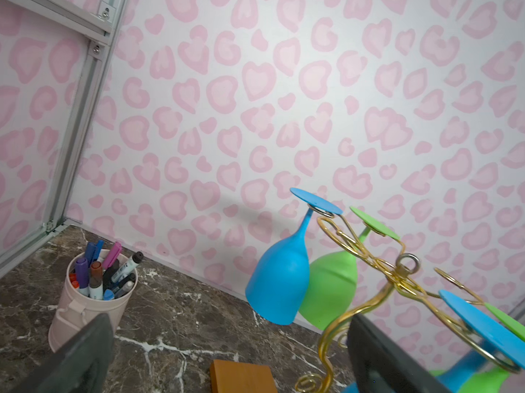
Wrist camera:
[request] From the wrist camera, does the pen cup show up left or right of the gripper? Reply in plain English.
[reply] Left, no doubt.
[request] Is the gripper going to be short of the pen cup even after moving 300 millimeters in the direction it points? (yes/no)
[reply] no
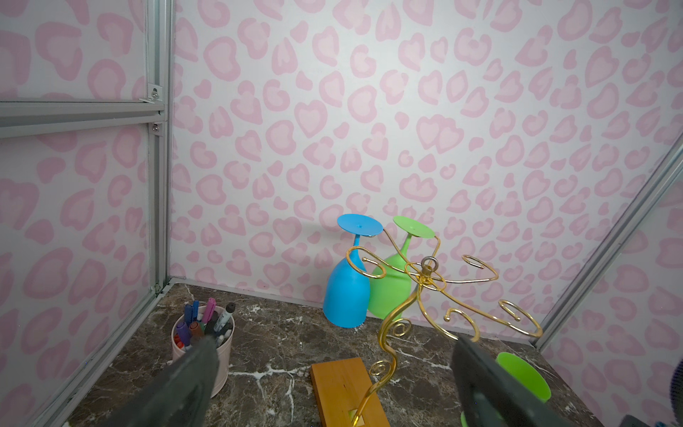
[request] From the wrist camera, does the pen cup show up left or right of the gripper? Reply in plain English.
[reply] Left, no doubt.
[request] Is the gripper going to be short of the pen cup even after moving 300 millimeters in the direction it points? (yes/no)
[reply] no
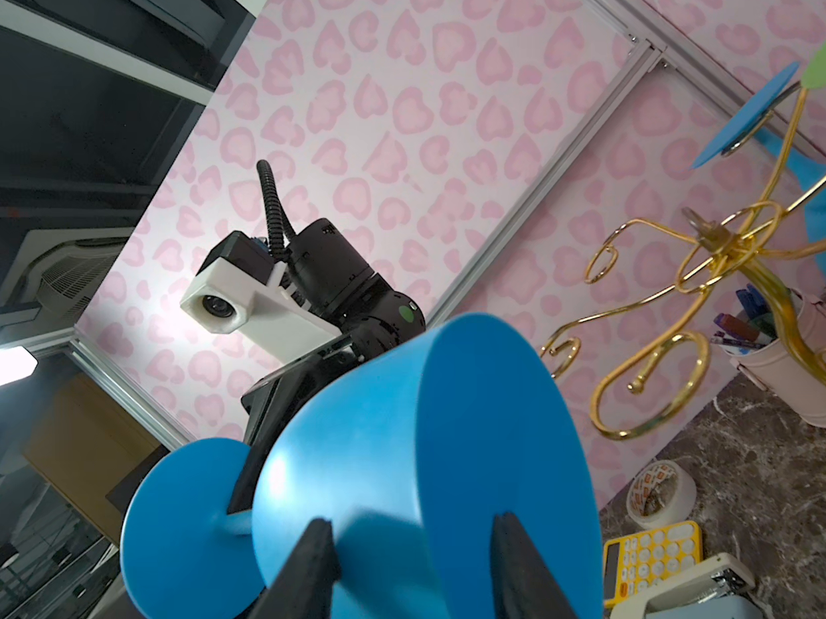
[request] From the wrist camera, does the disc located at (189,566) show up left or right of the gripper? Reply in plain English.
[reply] Left, no doubt.
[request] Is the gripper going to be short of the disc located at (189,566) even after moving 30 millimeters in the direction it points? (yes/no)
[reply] yes
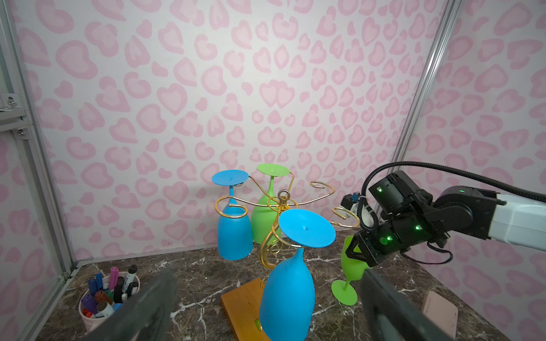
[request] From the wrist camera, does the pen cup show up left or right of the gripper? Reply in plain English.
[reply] Left, no doubt.
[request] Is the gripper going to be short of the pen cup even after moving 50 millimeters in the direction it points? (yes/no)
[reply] yes
